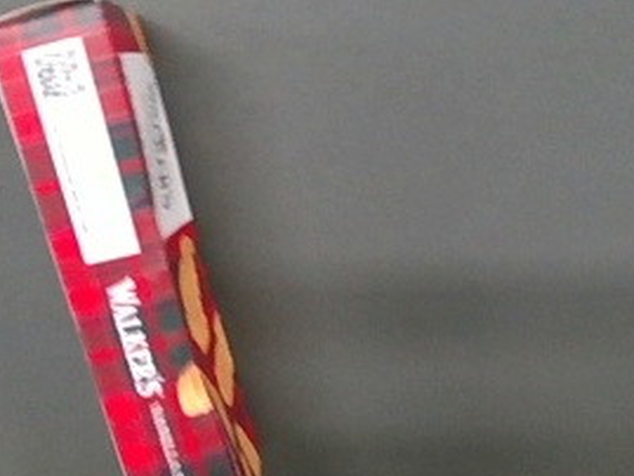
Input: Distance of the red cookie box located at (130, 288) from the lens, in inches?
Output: 12.4 in
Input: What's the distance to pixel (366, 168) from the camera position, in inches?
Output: 16.3 in
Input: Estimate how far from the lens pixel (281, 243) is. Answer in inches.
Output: 16.5 in
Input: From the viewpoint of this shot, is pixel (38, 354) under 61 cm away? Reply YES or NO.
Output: YES
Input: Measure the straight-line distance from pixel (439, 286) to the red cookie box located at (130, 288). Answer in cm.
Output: 16.4 cm
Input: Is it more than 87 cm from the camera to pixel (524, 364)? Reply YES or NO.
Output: NO
